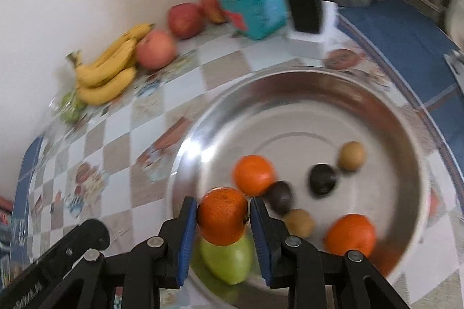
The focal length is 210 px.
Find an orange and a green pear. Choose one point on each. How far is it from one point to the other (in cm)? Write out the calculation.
Orange: pixel (253, 175), depth ≈ 16.8 cm
Green pear: pixel (230, 263), depth ≈ 14.2 cm
Difference in the image plane ≈ 6.8 cm
Depth difference = 16.8 - 14.2 = 2.6 cm
Straight-line distance = √(difference in the image plane² + depth difference²) = √(6.8² + 2.6²) = 7.3 cm
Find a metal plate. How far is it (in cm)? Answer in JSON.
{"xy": [295, 117], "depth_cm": 20.6}
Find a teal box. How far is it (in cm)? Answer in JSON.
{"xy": [251, 0], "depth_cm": 22.2}
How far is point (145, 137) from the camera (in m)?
0.28
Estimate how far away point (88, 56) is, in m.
0.41
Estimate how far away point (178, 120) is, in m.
0.27
